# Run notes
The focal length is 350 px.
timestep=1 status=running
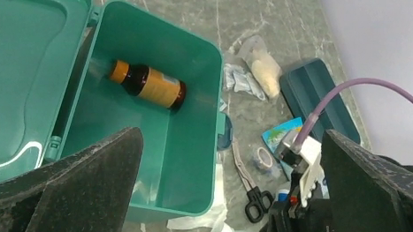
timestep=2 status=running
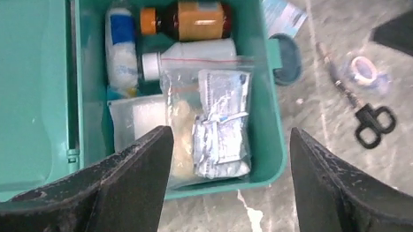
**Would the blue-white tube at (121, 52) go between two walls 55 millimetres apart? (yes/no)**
Yes

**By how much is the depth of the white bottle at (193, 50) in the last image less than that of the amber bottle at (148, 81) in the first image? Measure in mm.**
88

